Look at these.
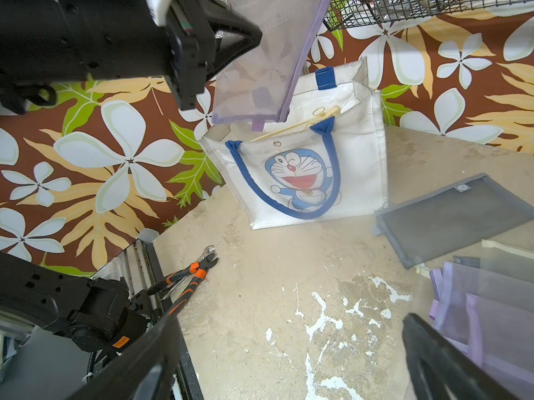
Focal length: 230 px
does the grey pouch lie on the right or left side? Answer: Right
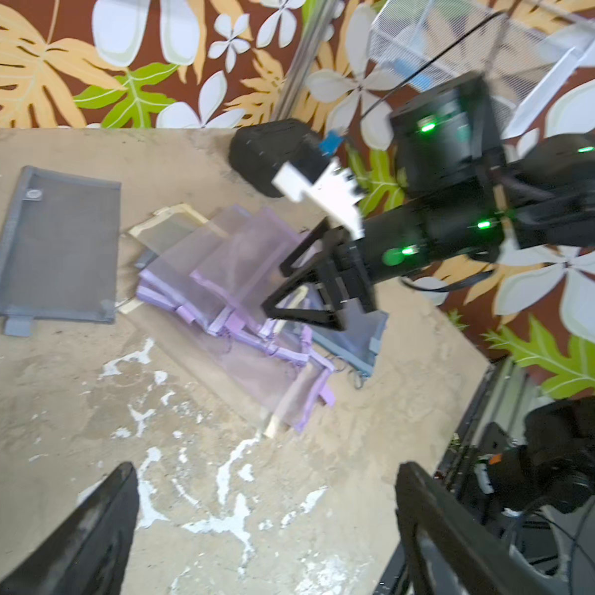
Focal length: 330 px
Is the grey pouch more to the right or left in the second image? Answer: Left
